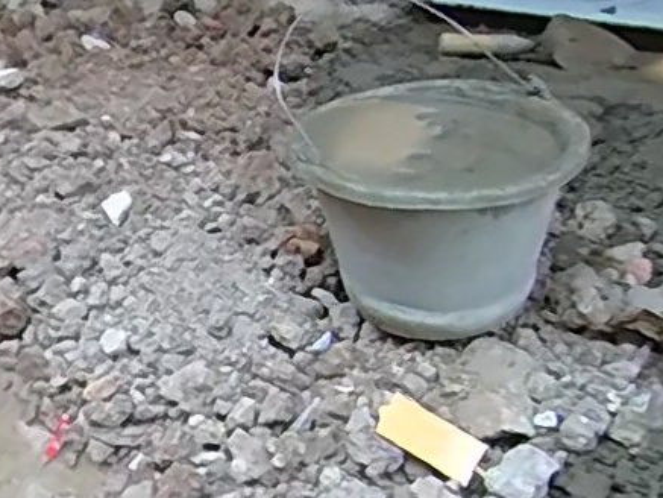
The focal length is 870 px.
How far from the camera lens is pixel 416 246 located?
63.4 cm

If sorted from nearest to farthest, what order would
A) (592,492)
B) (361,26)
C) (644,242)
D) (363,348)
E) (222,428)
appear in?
(592,492) → (222,428) → (363,348) → (644,242) → (361,26)

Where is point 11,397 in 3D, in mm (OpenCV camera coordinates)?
(-260, 120, 708)

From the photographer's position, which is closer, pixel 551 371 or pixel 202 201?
pixel 551 371

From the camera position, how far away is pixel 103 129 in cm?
105.7

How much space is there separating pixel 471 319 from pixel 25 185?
0.518m

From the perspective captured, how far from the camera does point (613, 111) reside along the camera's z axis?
3.650 feet

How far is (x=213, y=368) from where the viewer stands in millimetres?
696

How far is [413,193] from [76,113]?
623mm

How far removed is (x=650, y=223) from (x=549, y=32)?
0.515 m

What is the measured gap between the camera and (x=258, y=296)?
2.396 ft

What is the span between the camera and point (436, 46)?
1.265 meters

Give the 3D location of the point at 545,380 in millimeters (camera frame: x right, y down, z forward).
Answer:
(163, 100, 661)

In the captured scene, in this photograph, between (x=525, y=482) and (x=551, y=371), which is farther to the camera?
(x=551, y=371)

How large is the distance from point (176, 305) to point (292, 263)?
0.106 meters

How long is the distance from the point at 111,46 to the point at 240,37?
0.680 ft

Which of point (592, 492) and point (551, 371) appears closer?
point (592, 492)

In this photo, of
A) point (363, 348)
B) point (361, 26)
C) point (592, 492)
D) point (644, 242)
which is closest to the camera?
point (592, 492)

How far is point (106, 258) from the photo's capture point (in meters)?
0.788

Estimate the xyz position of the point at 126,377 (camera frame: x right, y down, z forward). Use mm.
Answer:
(-165, 103, 699)

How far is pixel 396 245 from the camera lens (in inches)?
24.85

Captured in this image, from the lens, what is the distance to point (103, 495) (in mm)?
642

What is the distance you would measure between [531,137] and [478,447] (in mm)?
256
